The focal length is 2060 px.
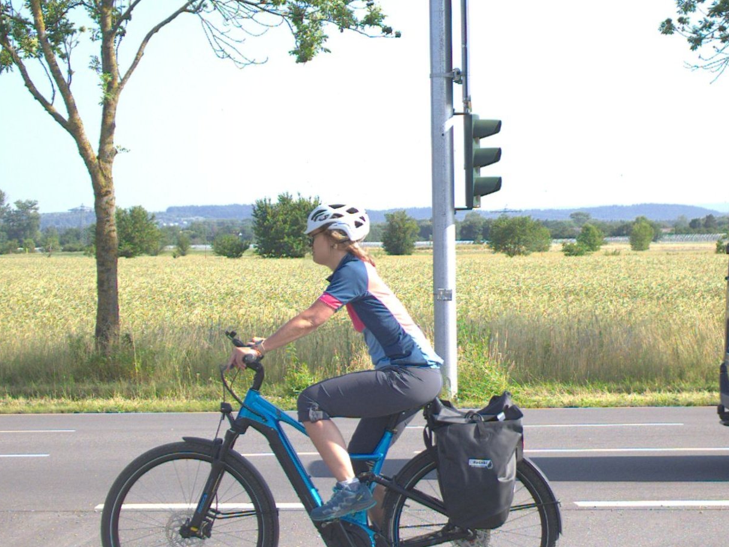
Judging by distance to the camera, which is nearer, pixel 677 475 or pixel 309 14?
pixel 677 475

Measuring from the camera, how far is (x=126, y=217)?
33.5 m

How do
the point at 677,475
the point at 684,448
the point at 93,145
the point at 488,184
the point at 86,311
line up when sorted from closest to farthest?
the point at 677,475
the point at 684,448
the point at 488,184
the point at 93,145
the point at 86,311

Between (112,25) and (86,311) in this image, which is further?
(86,311)

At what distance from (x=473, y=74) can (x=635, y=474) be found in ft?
35.2

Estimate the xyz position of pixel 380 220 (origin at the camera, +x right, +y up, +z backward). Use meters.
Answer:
(0.07, 0.21, -8.39)

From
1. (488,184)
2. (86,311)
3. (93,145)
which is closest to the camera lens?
(488,184)

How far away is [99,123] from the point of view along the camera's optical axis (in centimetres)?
3315

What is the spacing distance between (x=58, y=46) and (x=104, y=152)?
3.91 m

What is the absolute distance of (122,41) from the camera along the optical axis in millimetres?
33659

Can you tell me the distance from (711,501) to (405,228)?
537cm

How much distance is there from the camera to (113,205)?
33.4m

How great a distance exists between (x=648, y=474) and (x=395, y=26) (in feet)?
69.0

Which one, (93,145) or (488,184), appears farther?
(93,145)

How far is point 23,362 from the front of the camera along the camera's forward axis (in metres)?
33.5

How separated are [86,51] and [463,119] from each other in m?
10.3

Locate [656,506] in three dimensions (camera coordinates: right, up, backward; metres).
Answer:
(1.83, -1.45, -12.81)

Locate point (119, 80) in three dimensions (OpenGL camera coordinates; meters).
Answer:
(-3.95, 3.10, -33.34)

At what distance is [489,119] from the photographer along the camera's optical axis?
24925 mm

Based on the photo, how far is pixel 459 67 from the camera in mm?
24930

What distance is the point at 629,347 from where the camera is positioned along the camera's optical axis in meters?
34.7

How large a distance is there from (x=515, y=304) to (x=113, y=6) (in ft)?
37.3

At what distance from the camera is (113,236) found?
33463mm
